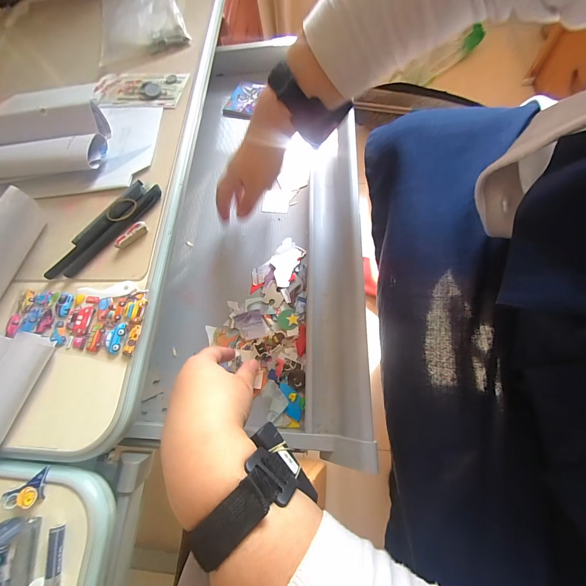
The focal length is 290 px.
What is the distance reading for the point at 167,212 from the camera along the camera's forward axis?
1.099ft

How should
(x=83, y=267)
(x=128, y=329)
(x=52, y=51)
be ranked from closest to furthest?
(x=128, y=329) → (x=83, y=267) → (x=52, y=51)

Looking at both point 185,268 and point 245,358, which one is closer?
point 245,358

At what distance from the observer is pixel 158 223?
0.328m

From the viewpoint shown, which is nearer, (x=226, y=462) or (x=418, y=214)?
(x=226, y=462)

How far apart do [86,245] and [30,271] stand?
0.069 meters

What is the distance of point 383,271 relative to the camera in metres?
0.374

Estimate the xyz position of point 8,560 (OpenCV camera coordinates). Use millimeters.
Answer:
(-219, 206, 221)

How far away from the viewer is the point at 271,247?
17.48 inches

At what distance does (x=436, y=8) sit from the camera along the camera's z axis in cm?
22.2

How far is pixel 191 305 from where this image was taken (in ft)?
1.406

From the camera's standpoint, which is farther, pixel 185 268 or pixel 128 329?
pixel 185 268

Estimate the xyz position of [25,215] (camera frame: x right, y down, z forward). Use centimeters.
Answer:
(-27.9, -8.1, 29.9)

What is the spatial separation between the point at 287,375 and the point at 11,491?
27.1 cm

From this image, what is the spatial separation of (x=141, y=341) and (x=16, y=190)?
0.201 metres

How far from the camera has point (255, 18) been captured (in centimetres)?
80.6

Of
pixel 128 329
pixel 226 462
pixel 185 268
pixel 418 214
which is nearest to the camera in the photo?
pixel 226 462

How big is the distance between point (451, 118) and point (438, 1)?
18.8 cm

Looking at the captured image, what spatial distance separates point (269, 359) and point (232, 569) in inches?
9.41

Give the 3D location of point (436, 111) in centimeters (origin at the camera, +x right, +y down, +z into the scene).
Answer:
(19.7, -24.8, 39.4)

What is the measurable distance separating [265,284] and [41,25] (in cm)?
70.0

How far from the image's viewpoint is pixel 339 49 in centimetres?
24.6

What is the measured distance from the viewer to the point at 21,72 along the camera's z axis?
0.608 metres
